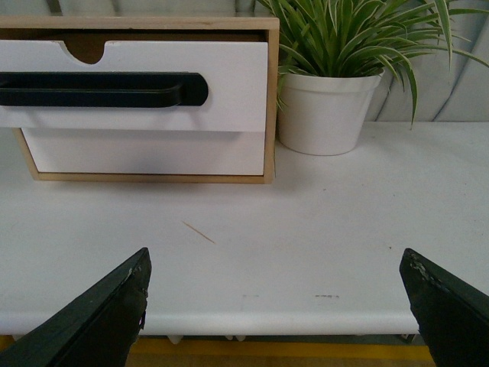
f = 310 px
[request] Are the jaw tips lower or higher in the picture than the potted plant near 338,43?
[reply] Lower
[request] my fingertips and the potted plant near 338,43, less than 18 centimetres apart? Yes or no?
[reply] No
